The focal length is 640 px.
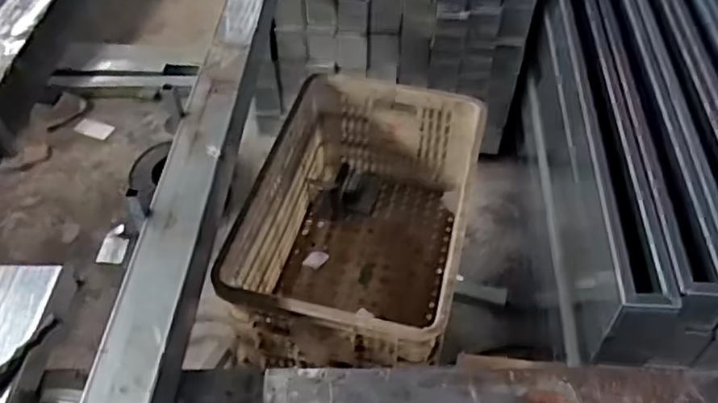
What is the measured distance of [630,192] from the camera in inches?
40.19

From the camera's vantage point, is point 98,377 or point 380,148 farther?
point 380,148

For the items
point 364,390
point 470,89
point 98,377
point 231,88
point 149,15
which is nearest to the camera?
point 98,377

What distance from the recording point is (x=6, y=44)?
1.114 metres

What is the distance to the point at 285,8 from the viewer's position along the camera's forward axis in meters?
1.533

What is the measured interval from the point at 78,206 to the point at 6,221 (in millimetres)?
183

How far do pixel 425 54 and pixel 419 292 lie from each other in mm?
665

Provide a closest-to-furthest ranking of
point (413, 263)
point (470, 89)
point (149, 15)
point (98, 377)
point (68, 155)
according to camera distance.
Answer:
point (98, 377), point (413, 263), point (470, 89), point (68, 155), point (149, 15)

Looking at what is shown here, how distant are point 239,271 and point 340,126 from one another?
43.9 centimetres

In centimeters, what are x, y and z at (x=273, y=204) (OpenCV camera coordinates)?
(-14.8, 0.5, 110.6)

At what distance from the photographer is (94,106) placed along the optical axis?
2.021 m

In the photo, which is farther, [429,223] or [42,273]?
[429,223]

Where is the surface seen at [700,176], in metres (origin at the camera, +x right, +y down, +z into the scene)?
(0.550, -0.040, 1.033)

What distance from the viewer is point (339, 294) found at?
1214mm

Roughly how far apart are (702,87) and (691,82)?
0.020m

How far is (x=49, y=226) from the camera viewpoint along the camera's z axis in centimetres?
174.4

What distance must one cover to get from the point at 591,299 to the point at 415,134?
0.459m

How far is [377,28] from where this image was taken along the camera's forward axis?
158.4 centimetres

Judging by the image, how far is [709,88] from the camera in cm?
115.8

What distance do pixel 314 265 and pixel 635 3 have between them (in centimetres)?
84.2

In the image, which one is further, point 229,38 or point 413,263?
point 413,263

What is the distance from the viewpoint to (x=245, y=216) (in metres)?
1.028

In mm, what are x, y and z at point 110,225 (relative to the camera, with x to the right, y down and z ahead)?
(-672, 64, 1739)
